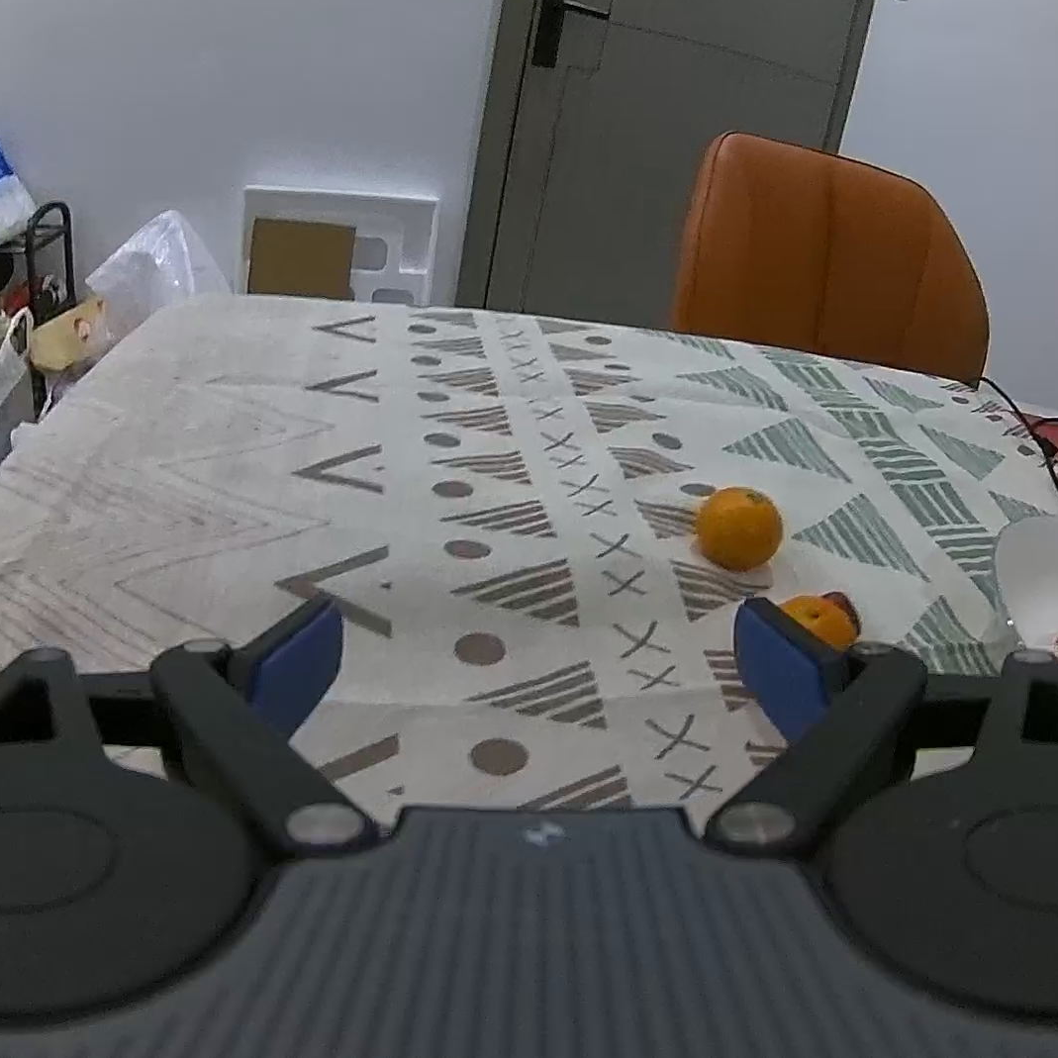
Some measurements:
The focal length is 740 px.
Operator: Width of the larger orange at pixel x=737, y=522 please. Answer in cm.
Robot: 3.9 centimetres.
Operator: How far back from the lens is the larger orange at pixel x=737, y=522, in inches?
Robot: 12.3 inches.
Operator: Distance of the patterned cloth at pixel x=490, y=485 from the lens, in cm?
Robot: 34.1 centimetres.
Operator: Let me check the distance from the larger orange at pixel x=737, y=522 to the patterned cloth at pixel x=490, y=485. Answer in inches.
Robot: 4.5 inches.
